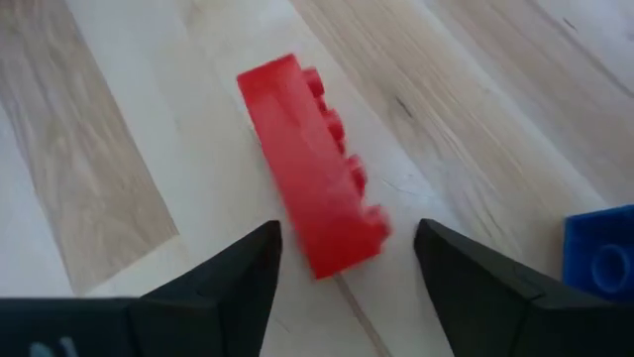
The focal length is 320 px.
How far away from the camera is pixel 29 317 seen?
0.04m

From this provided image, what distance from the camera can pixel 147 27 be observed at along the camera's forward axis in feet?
0.45

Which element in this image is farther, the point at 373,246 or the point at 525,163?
the point at 525,163

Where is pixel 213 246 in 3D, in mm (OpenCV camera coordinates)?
(-38, 23, 113)

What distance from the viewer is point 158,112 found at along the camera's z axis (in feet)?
0.41

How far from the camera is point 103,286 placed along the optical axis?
11.5 centimetres

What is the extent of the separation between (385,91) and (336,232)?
60 mm

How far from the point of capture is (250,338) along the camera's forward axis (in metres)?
0.07

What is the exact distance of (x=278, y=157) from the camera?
3.47 inches

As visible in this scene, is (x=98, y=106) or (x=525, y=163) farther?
(x=98, y=106)

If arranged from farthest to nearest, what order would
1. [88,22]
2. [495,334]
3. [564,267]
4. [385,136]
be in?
[88,22]
[385,136]
[564,267]
[495,334]

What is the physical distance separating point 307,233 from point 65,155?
0.363ft

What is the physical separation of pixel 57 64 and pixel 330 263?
0.480ft

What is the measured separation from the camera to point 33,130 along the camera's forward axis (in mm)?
132

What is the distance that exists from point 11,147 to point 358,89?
0.471 feet

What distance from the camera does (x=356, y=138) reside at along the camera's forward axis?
0.378 ft

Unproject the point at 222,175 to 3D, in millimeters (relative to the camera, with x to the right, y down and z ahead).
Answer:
(-36, -2, 118)

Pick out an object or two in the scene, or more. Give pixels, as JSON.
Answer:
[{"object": "red block", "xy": [312, 202]}, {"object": "blue block", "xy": [599, 259]}]
